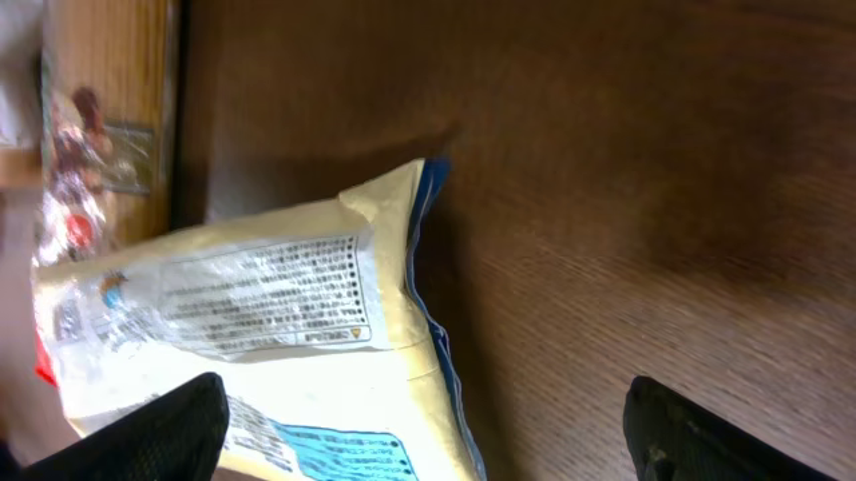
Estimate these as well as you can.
Measured along the approach axis, the fingertips are short of the bag at (269, 299) by 5.4 centimeters.
Relative to the gripper, the bag at (269, 299) is on the left.
